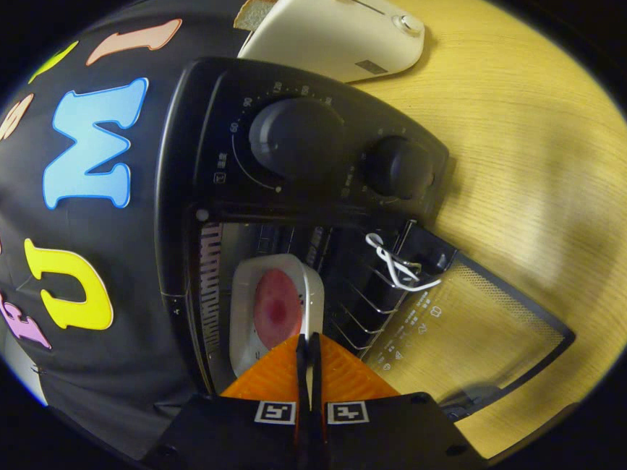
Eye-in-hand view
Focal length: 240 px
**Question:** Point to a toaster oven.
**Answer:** (308,193)

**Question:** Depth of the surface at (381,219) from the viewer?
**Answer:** about 144 millimeters

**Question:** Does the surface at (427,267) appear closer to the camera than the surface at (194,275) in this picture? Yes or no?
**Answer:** no

